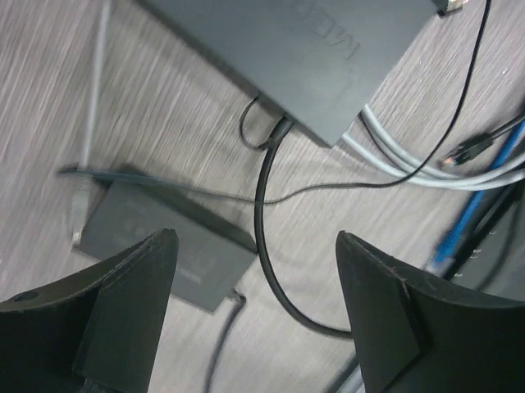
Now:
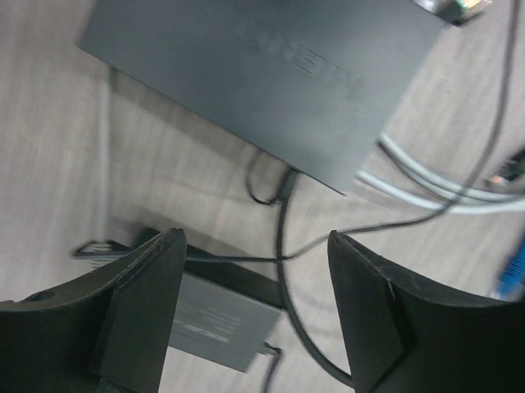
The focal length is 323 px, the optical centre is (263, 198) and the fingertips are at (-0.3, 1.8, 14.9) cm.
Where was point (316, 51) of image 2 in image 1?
[328, 12]
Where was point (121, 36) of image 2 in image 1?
out of view
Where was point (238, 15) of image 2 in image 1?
out of view
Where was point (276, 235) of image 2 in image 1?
[258, 180]
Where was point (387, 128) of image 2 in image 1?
[370, 100]
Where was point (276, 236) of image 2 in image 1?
[259, 181]
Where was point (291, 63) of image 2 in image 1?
[304, 18]
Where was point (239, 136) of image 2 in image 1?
[244, 78]
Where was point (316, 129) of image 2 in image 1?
[316, 83]
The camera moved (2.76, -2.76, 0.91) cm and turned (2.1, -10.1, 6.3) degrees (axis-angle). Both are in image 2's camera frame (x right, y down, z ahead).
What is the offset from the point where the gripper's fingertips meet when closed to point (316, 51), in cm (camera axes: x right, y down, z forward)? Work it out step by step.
Same point in image 1: (328, 12)
Lens distortion: small
With the camera's turn undone = (328, 12) rotated by (-2.1, 10.1, -6.3) degrees = (367, 10)
Parallax in x = 367 - 316 = 51 px
Pixels from centre = 367 - 263 = 104 px
Depth = (focal length * move right - pixels from centre * move ahead) / parallax = (323 * 2.76 - 104 * 0.91) / 51 = (891.48 - 94.64) / 51 = 796.84 / 51 = 15.6 cm
Right of the camera = (x - centre x) * depth / focal length = (316 - 263) * 15.6 / 323 = 2.6 cm
Down from the camera = (y - centre y) * depth / focal length = (51 - 198) * 15.6 / 323 = -7.1 cm
Offset = (right, down, depth) - fingertips = (2.6, -7.1, 15.6) - (-0.3, 1.8, 14.9) = (2.9, -8.9, 0.7) cm
Between the fingers? no
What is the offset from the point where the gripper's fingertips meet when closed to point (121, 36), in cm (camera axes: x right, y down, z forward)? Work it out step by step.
Same point in image 1: out of view, so can't triangulate
Estimated depth ~ 16.0 cm
Right of the camera = (x - centre x) * depth / focal length = (121 - 263) * 16.0 / 323 = -7.0 cm
Down from the camera = (y - centre y) * depth / focal length = (36 - 198) * 16.0 / 323 = -8.0 cm
Offset = (right, down, depth) - fingertips = (-7.0, -8.0, 16.0) - (-0.3, 1.8, 14.9) = (-6.7, -9.8, 1.1) cm
Between the fingers? no
